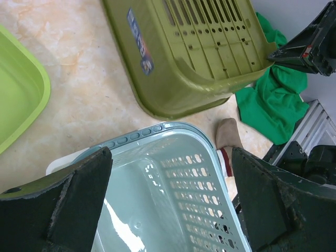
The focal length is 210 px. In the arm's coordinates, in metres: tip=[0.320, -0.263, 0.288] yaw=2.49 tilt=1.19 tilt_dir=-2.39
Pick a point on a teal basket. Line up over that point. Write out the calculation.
Teal basket: pixel (152, 130)
Where the gripper would land: (120, 174)
Offset right in the image: about 0.010 m
Offset up in the image: about 0.041 m
Image right, in the arm's axes = (cos(yaw), sin(yaw)) = (cos(2.49), sin(2.49)) = (-0.795, 0.606)
Image up, in the arm's axes = (-sin(yaw), cos(yaw)) = (-0.606, -0.795)
Move = offset right * image right + offset up * image up = 0.010 * (-0.795, 0.606) + 0.041 * (-0.606, -0.795) = (-0.033, -0.027) m
Target = tip + move = (0.320, -0.263) + (-0.033, -0.027) = (0.287, -0.290) m
Distance to move = sqrt((-0.033)^2 + (-0.027)^2) = 0.043 m
Lined up before the move (within 0.02 m)? 0.043 >= 0.02, so no
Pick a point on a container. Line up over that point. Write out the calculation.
Container: pixel (194, 52)
Where the gripper would land: (120, 174)
Offset right in the image: about 0.088 m
Offset up in the image: about 0.190 m
Image right, in the arm's axes = (cos(yaw), sin(yaw)) = (cos(2.49), sin(2.49)) = (-0.795, 0.606)
Image up, in the arm's axes = (-sin(yaw), cos(yaw)) = (-0.606, -0.795)
Move = offset right * image right + offset up * image up = 0.088 * (-0.795, 0.606) + 0.190 * (-0.606, -0.795) = (-0.185, -0.098) m
Target = tip + move = (0.320, -0.263) + (-0.185, -0.098) = (0.135, -0.361) m
Distance to move = sqrt((-0.185)^2 + (-0.098)^2) = 0.209 m
Lined up before the move (within 0.02 m)? 0.209 >= 0.02, so no
